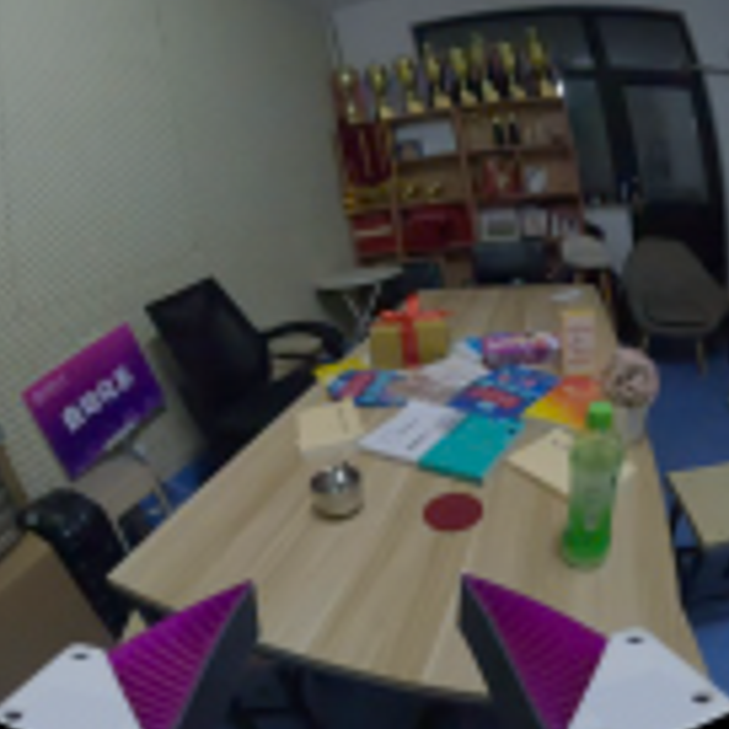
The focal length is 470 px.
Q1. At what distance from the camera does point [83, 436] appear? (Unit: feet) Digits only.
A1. 5.2

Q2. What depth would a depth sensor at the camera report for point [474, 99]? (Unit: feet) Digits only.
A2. 9.7

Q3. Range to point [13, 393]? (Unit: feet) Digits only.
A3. 4.4

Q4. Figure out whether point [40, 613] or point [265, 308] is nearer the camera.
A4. point [40, 613]

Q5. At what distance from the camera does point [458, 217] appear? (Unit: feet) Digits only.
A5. 11.1

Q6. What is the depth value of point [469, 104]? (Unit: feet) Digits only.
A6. 9.8

